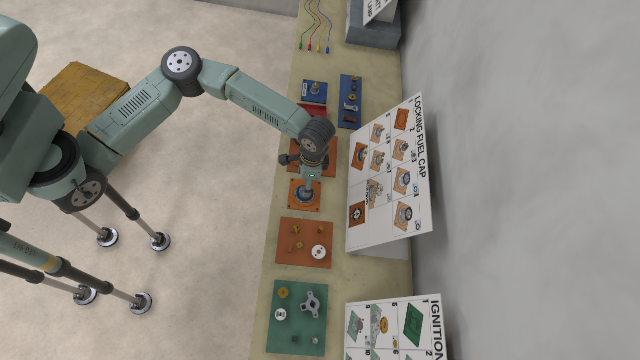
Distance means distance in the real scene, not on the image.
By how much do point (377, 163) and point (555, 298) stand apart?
59.9 cm

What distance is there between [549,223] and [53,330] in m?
1.912

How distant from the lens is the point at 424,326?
733mm

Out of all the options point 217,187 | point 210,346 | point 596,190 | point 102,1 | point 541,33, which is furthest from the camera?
point 102,1

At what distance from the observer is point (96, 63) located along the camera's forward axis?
2187 millimetres

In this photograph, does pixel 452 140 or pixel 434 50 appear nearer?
pixel 452 140

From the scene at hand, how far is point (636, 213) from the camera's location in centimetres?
40.0

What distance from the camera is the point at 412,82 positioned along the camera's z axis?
124.8cm

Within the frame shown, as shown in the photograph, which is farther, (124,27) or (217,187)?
(124,27)

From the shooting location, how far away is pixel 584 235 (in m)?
0.465

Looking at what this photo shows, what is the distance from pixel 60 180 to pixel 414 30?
120.7cm

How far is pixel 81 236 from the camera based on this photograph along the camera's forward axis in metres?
1.708

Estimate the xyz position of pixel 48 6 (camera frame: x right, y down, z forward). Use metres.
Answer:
(-1.845, -1.179, 2.341)

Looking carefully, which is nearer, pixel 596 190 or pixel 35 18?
pixel 596 190

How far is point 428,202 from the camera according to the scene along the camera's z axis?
0.828 m

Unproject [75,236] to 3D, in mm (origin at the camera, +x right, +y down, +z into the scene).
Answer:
(-1209, 279, 1704)

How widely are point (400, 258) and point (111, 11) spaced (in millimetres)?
2596

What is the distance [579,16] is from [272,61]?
209.9 cm

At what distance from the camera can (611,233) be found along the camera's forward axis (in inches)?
16.83

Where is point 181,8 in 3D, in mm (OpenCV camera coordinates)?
(-1009, -1249, 2510)

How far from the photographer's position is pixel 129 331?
61.23 inches

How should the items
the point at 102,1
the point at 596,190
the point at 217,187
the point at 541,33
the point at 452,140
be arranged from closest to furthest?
the point at 596,190 → the point at 541,33 → the point at 452,140 → the point at 217,187 → the point at 102,1

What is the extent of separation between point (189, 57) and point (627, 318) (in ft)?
2.943
